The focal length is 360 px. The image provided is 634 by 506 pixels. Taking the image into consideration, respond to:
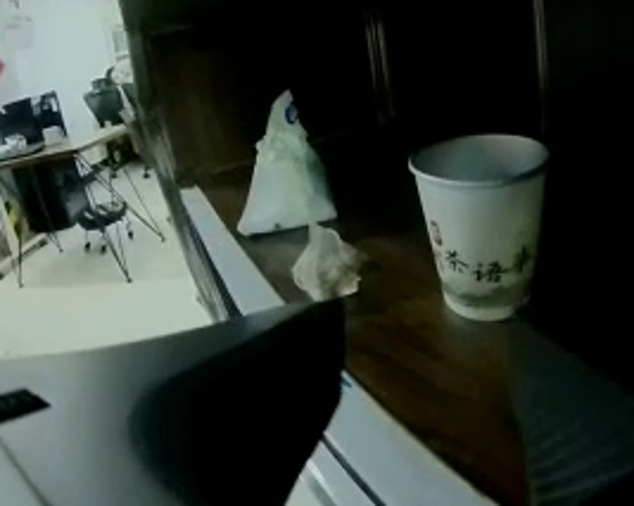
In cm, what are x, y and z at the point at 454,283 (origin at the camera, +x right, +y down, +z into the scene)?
(6.6, 1.8, 17.4)

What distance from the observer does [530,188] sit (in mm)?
129

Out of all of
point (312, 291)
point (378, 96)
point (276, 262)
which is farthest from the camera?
point (378, 96)

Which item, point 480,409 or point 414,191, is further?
point 414,191

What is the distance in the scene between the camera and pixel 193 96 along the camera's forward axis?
50.0 centimetres

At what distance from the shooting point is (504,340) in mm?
164

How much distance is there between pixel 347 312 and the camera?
0.216 m

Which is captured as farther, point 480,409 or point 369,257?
point 369,257

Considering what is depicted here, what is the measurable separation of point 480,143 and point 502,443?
0.450 feet

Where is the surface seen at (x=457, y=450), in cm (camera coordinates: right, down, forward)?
(4.7, 7.7, 13.0)

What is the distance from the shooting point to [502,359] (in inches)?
6.13

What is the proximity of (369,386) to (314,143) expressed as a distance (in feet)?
1.563

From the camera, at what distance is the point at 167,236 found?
2.093m

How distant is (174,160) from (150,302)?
121.1 centimetres

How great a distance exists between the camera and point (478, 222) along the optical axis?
0.459 ft

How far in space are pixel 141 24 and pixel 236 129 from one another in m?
0.203

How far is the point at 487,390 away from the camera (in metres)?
0.146
